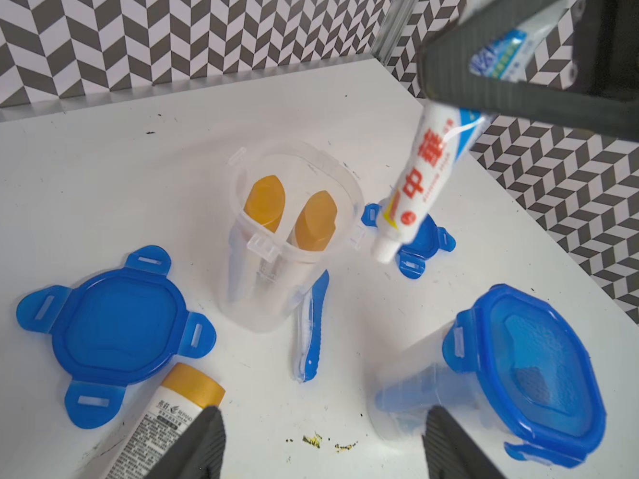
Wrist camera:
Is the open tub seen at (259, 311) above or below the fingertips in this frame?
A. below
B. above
B.
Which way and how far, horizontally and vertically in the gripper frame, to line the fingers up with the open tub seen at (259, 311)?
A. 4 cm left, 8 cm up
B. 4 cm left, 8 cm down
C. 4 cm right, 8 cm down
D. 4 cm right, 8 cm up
B.
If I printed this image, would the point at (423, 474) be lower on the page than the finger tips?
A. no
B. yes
B.
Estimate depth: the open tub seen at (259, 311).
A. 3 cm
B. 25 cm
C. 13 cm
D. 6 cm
B.
